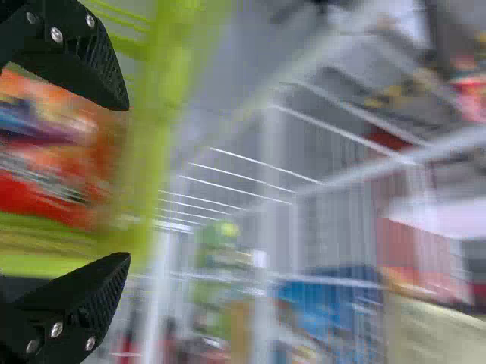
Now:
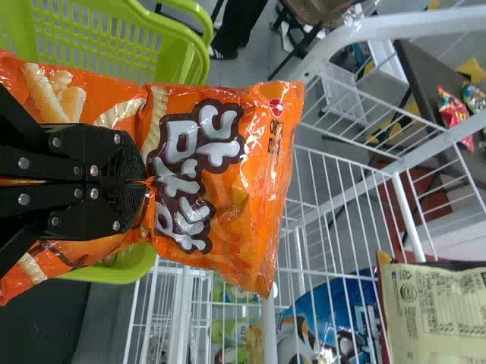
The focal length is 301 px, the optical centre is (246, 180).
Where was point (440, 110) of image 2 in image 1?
[460, 84]
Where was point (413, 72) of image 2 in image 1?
[439, 36]
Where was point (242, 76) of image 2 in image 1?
[249, 14]
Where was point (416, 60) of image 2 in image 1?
[445, 21]
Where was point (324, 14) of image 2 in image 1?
out of view
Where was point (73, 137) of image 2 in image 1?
moved
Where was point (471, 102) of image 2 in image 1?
out of view
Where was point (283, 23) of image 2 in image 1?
out of view
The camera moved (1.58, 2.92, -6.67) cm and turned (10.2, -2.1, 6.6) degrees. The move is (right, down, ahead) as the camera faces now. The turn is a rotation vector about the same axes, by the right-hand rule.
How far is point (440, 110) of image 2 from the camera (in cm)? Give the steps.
Same point in image 1: (460, 84)
Lens distortion: small
Corrected for the turn = (460, 84) rotated by (-10.2, 2.1, -6.6) degrees = (457, 115)
Parallax in x = 457 − 440 = 17 px
Pixels from centre = 457 − 246 = 211 px
Depth = (focal length × move right − pixels from centre × move ahead) ÷ parallax = (301 × 1.58 − 211 × (-6.67)) ÷ 17 = (475.58 − (-1407.37)) ÷ 17 = 1882.95 ÷ 17 = 110.8 cm
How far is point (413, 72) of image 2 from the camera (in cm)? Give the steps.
Same point in image 1: (439, 36)
Lens distortion: small
Corrected for the turn = (439, 36) rotated by (-10.2, 2.1, -6.6) degrees = (426, 75)
Parallax in x = 426 − 413 = 13 px
Pixels from centre = 426 − 246 = 180 px
Depth = (focal length × move right − pixels from centre × move ahead) ÷ parallax = (301 × 1.58 − 180 × (-6.67)) ÷ 13 = (475.58 − (-1200.6)) ÷ 13 = 1676.18 ÷ 13 = 128.9 cm
